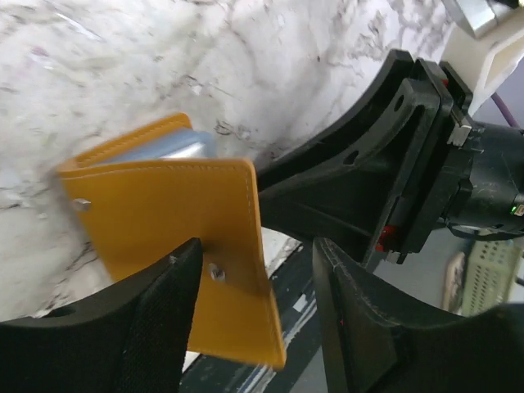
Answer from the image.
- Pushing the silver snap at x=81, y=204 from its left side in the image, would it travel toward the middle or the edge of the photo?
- the middle
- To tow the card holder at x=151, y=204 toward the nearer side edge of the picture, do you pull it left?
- yes
